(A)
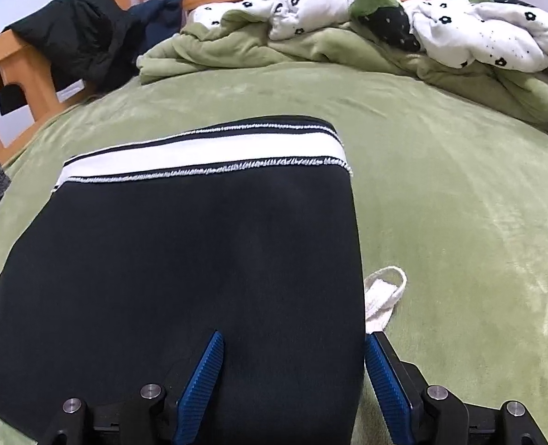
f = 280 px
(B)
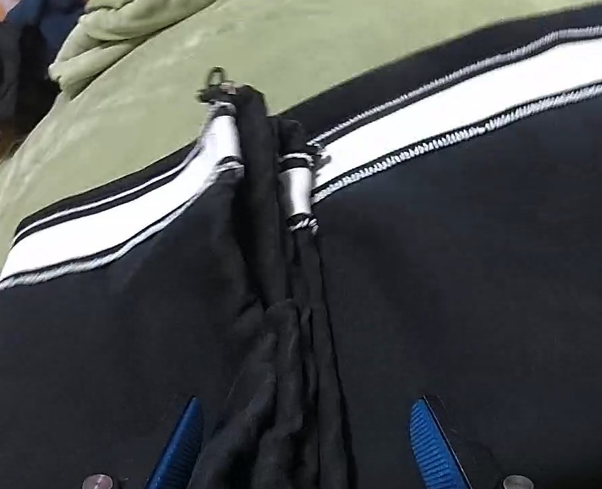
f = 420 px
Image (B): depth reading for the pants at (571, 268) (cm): 10.5
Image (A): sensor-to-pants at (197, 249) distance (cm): 14.8
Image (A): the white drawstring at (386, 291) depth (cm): 14.4
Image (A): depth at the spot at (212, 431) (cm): 8.8
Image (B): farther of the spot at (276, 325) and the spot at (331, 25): spot at (331, 25)
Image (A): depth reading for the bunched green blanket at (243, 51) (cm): 61.7
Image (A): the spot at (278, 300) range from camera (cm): 12.0
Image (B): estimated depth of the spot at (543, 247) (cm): 11.2
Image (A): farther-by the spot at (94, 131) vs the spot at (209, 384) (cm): 39.9
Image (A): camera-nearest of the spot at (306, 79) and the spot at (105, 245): spot at (105, 245)
